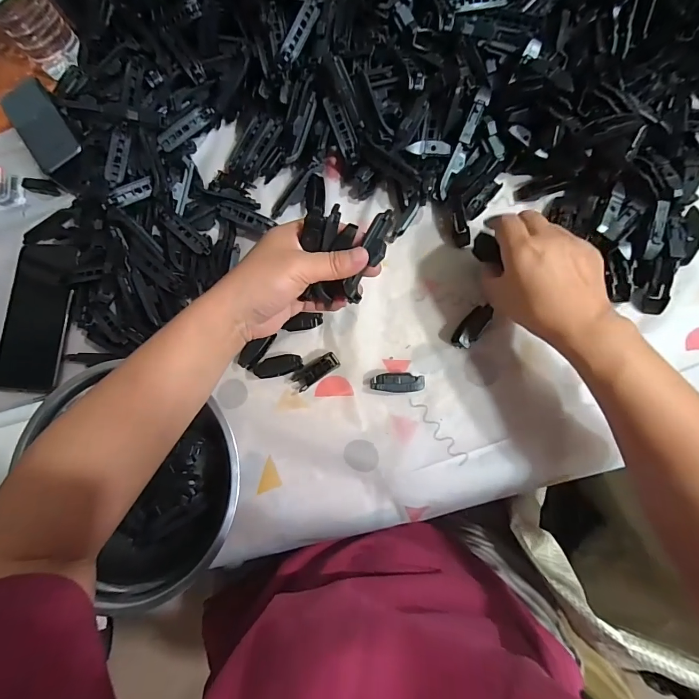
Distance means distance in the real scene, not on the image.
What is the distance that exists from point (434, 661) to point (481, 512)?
234mm

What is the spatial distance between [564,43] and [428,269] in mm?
275

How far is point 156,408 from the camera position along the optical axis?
240mm

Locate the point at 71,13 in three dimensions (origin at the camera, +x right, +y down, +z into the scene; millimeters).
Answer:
(-331, -399, 402)

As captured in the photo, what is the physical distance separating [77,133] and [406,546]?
564 mm

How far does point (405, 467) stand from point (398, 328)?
13.3 centimetres

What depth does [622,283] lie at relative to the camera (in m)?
0.385

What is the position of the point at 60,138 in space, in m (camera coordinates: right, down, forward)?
(-0.316, -0.230, 0.374)

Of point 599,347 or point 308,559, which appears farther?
point 308,559

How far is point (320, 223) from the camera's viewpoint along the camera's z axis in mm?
269

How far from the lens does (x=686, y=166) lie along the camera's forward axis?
381 millimetres

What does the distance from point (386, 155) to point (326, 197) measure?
7.6cm

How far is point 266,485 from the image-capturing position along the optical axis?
36.7cm

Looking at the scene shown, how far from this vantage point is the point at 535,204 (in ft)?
1.338

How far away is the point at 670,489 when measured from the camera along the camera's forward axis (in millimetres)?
283

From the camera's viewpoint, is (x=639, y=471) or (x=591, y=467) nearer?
(x=639, y=471)

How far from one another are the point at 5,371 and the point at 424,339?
0.457 meters

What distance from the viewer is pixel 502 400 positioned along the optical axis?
38.4 cm

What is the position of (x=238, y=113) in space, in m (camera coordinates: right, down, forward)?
(-0.133, -0.279, 0.425)

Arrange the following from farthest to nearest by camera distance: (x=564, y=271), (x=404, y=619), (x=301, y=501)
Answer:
(x=301, y=501) → (x=564, y=271) → (x=404, y=619)

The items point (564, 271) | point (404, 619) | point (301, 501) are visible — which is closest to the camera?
point (404, 619)

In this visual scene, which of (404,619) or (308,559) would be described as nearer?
(404,619)

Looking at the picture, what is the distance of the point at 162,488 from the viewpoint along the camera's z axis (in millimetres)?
344
